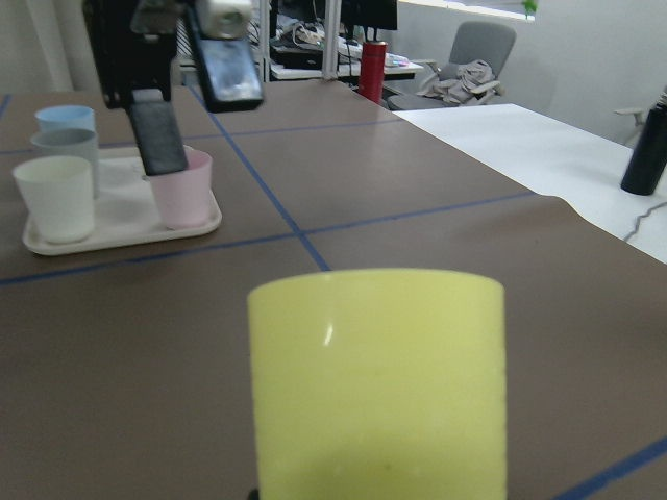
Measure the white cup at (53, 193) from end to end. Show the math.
Physical size: about 10.1 cm
Edge pixels: (51, 156), (56, 242)
Size in the image = sqrt((56 - 51)^2 + (242 - 156)^2) = 86 px
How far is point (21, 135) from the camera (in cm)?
84.8
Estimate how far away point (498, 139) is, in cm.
132.2
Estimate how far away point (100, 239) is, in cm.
56.4
